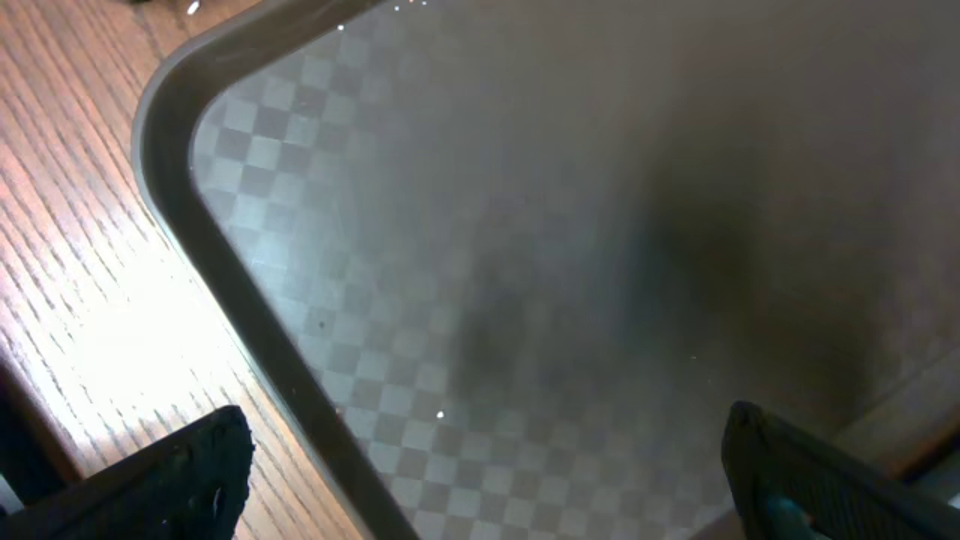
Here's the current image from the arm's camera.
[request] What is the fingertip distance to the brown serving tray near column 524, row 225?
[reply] Around 0.129m.
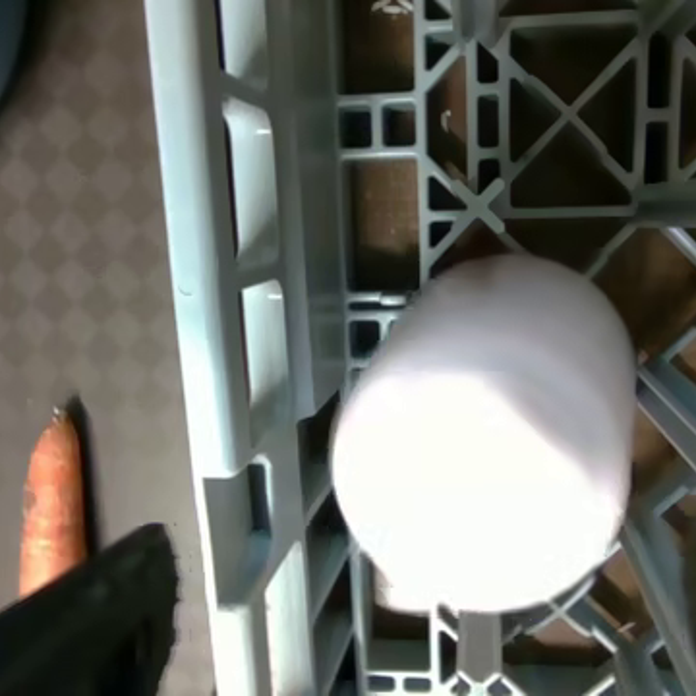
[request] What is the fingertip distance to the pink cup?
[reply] Around 0.028m.
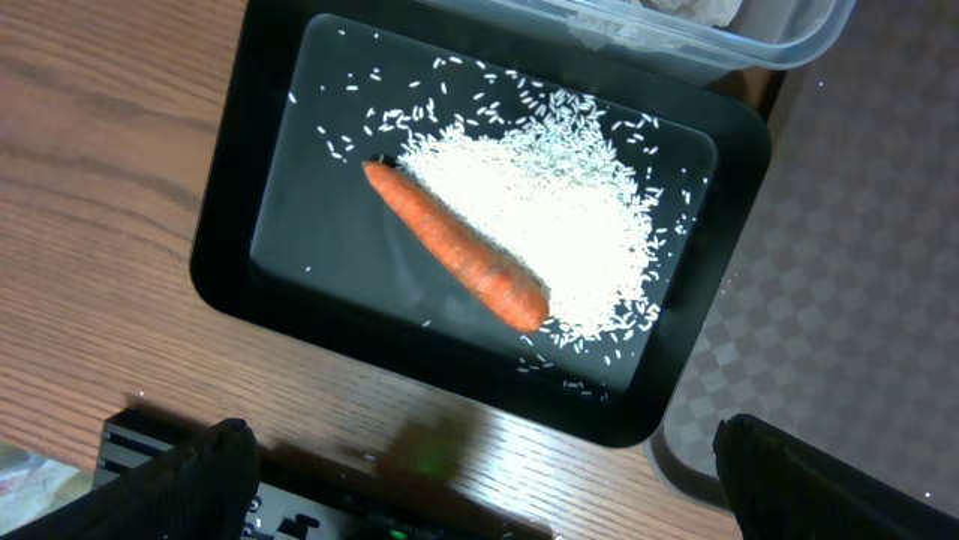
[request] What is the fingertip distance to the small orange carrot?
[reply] Around 0.181m.
